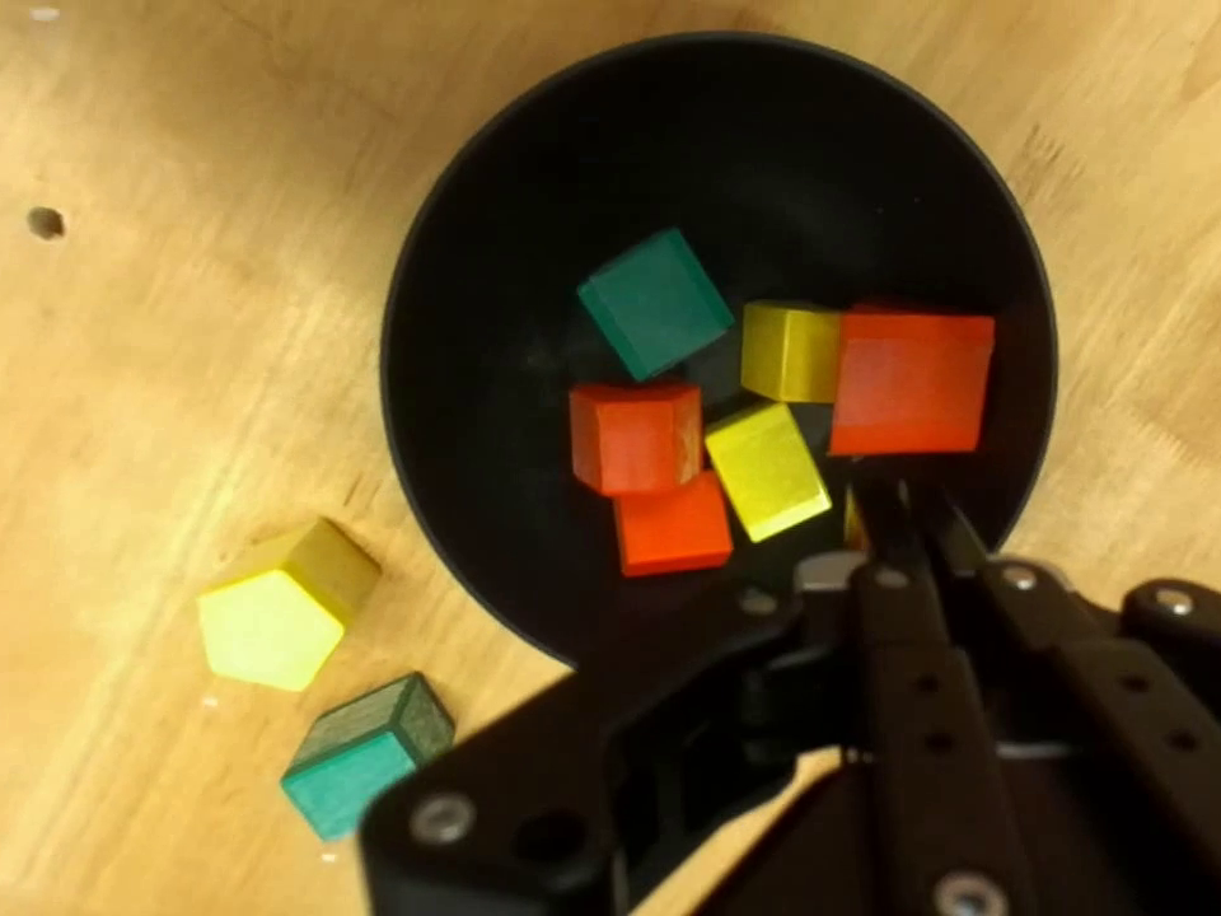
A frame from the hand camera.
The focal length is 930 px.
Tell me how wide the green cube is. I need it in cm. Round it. Approximately 3 cm
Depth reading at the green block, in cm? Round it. Approximately 29 cm
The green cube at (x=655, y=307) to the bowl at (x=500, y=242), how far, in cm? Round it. Approximately 4 cm
